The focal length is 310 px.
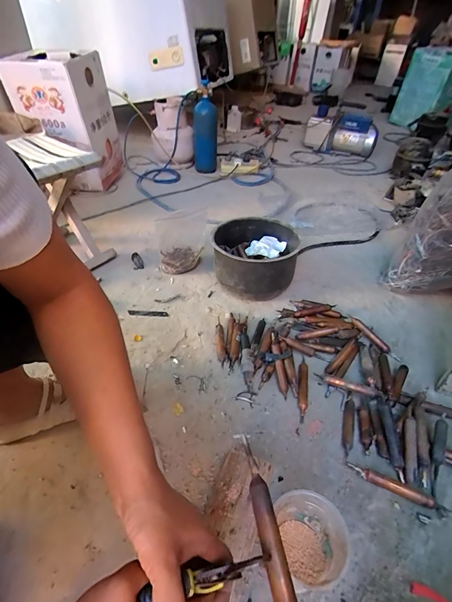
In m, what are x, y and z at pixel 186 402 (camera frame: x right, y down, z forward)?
(-0.077, 0.196, 0.595)

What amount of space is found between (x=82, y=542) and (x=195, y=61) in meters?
1.680

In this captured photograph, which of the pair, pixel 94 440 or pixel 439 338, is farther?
pixel 439 338

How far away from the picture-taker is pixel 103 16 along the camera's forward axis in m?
1.316

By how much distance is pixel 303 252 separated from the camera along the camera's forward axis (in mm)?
972

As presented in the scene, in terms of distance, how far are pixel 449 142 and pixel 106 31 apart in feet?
6.236

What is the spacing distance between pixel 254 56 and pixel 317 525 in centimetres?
257.6

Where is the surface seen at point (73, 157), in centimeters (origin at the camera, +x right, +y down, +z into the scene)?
(-35.4, -33.4, 71.4)

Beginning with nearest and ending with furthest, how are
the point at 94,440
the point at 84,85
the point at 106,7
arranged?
the point at 94,440, the point at 84,85, the point at 106,7

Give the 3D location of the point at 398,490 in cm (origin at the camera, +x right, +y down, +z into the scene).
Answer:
(27.1, 29.9, 48.4)

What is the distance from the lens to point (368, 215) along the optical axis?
117.4cm

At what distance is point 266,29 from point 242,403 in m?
2.521

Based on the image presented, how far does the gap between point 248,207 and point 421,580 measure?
3.716 feet

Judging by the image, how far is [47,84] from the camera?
3.176ft

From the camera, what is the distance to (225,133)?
1.955 m

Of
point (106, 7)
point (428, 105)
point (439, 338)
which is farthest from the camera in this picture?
point (428, 105)

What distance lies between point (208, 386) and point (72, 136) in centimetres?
99.9

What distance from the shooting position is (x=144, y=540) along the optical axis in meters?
0.256

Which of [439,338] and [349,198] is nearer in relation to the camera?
[439,338]

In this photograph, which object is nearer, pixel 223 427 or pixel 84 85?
pixel 223 427

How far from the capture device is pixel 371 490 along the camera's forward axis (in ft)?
1.625

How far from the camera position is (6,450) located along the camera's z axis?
1.668 ft

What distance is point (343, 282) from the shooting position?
0.888m
